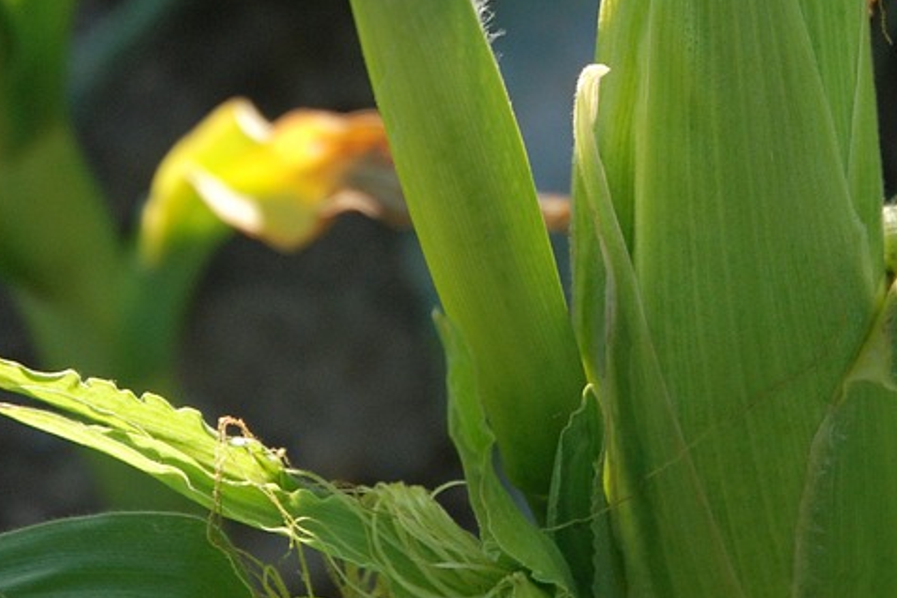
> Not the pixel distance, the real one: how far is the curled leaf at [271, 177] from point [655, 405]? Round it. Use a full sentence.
The Euclidean distance from the curled leaf at [271, 177] to point [655, 405] measures 23 cm.
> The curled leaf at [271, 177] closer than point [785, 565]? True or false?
false
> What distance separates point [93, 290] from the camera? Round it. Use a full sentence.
The camera is separated from point [93, 290] by 79 cm.
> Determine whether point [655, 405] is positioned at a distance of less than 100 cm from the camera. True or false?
true
